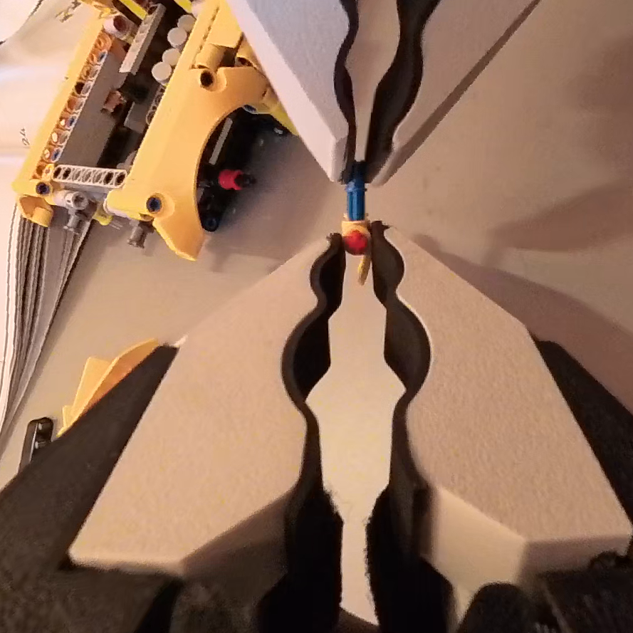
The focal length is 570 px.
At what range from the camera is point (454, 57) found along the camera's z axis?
4.20 inches

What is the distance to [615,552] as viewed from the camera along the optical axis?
0.06 m

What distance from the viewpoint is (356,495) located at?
0.17 meters

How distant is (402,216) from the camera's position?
0.19m

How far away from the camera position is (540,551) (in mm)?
64

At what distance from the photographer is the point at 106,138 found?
10.30 inches

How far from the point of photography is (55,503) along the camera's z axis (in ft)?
0.24

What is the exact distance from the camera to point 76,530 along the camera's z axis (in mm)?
70

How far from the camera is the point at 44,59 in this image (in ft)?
1.12
